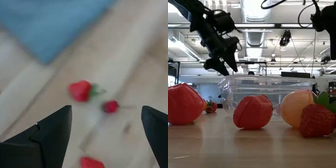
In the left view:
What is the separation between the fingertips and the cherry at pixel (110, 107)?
11.8 cm.
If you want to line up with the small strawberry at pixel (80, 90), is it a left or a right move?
Left.
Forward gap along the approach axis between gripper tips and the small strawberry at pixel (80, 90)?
10.0 cm.
